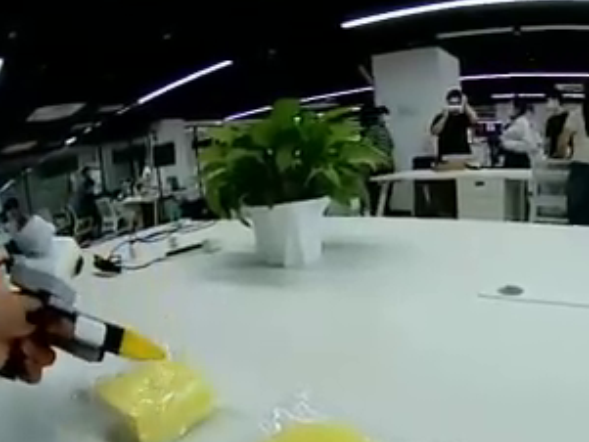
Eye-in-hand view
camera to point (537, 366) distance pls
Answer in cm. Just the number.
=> 32.0
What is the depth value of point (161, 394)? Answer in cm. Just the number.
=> 31.1
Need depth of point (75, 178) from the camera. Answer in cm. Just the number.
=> 609.2
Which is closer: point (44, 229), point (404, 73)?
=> point (44, 229)
